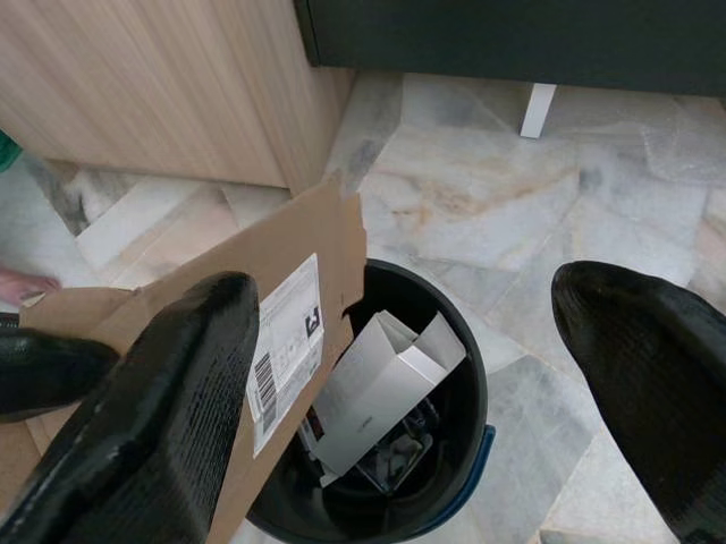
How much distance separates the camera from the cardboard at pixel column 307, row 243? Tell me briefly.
Somewhere near 299 mm.
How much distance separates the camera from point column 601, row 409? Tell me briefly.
Somewhere near 86 mm.
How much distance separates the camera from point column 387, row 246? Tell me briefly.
Somewhere near 836 mm.
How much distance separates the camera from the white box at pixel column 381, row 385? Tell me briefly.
Somewhere near 526 mm.
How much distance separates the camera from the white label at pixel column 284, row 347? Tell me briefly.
Somewhere near 290 mm.
